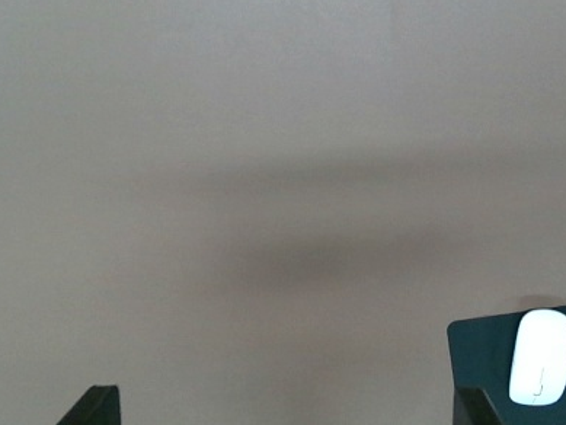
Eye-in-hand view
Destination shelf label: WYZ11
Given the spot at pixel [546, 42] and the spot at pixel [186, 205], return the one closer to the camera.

the spot at pixel [546, 42]

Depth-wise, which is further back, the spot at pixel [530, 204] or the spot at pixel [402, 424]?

the spot at pixel [402, 424]

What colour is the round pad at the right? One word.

Rectangular

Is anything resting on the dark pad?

Yes, something is resting on it.

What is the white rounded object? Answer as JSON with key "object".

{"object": "computer mouse"}

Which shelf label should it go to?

Shelf WYZ11

